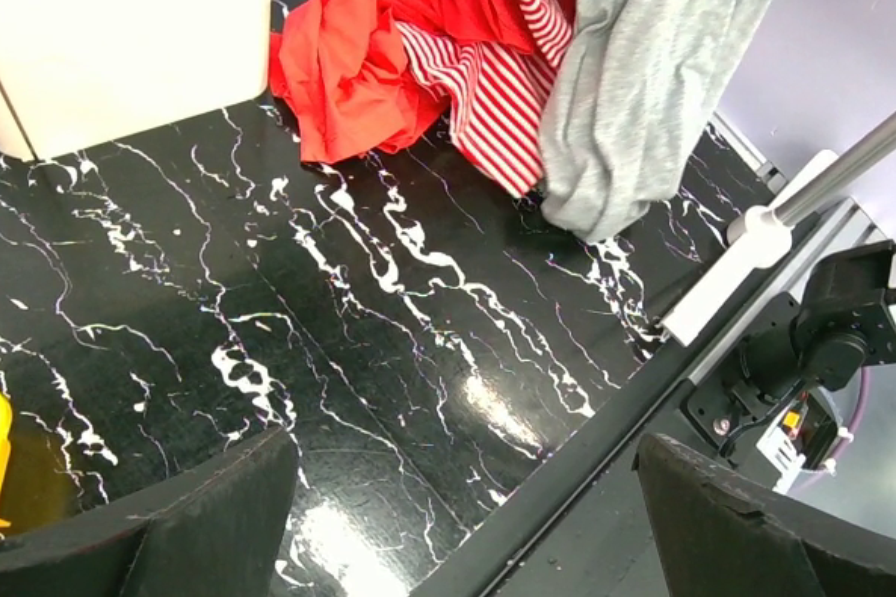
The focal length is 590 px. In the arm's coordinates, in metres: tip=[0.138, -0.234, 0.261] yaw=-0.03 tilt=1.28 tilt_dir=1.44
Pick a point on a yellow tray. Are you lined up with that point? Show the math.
Yellow tray: at (0, 407)
Going straight down, the gripper lands at: (337, 542)
Offset right in the image: about -0.174 m
Offset up in the image: about 0.049 m
Image right, in the arm's axes = (cos(yaw), sin(yaw)) = (cos(-0.03), sin(-0.03)) = (1.000, -0.030)
Image up, in the arm's axes = (-sin(yaw), cos(yaw)) = (0.030, 1.000)
Move = offset right * image right + offset up * image up = -0.174 * (1.000, -0.030) + 0.049 * (0.030, 1.000) = (-0.173, 0.054) m
Target = tip + move = (0.138, -0.234) + (-0.173, 0.054) = (-0.035, -0.180) m
Distance to move = sqrt((-0.173)^2 + 0.054^2) = 0.181 m
Lined up (within 0.02 m)? 0.181 >= 0.02, so no
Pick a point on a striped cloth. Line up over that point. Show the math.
Striped cloth: at (497, 88)
Going straight down, the gripper lands at: (337, 542)
Offset right in the image: about 0.084 m
Offset up in the image: about 0.351 m
Image right, in the arm's axes = (cos(yaw), sin(yaw)) = (cos(-0.03), sin(-0.03)) = (1.000, -0.030)
Image up, in the arm's axes = (-sin(yaw), cos(yaw)) = (0.030, 1.000)
Move = offset right * image right + offset up * image up = 0.084 * (1.000, -0.030) + 0.351 * (0.030, 1.000) = (0.095, 0.348) m
Target = tip + move = (0.138, -0.234) + (0.095, 0.348) = (0.233, 0.114) m
Distance to move = sqrt(0.095^2 + 0.348^2) = 0.361 m
Lined up to begin with (within 0.02 m)? 0.361 >= 0.02, so no
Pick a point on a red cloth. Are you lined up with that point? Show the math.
Red cloth: at (340, 62)
Going straight down, the gripper lands at: (337, 542)
Offset right in the image: about -0.039 m
Offset up in the image: about 0.342 m
Image right, in the arm's axes = (cos(yaw), sin(yaw)) = (cos(-0.03), sin(-0.03)) = (1.000, -0.030)
Image up, in the arm's axes = (-sin(yaw), cos(yaw)) = (0.030, 1.000)
Move = offset right * image right + offset up * image up = -0.039 * (1.000, -0.030) + 0.342 * (0.030, 1.000) = (-0.029, 0.343) m
Target = tip + move = (0.138, -0.234) + (-0.029, 0.343) = (0.109, 0.109) m
Distance to move = sqrt((-0.029)^2 + 0.343^2) = 0.344 m
Lined up (within 0.02 m)? 0.344 >= 0.02, so no
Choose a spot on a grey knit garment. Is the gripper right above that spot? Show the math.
Grey knit garment: at (648, 62)
Going straight down, the gripper lands at: (337, 542)
Offset right in the image: about 0.158 m
Offset up in the image: about 0.308 m
Image right, in the arm's axes = (cos(yaw), sin(yaw)) = (cos(-0.03), sin(-0.03)) = (1.000, -0.030)
Image up, in the arm's axes = (-sin(yaw), cos(yaw)) = (0.030, 1.000)
Move = offset right * image right + offset up * image up = 0.158 * (1.000, -0.030) + 0.308 * (0.030, 1.000) = (0.167, 0.303) m
Target = tip + move = (0.138, -0.234) + (0.167, 0.303) = (0.305, 0.069) m
Distance to move = sqrt(0.167^2 + 0.303^2) = 0.346 m
Lined up (within 0.02 m)? 0.346 >= 0.02, so no
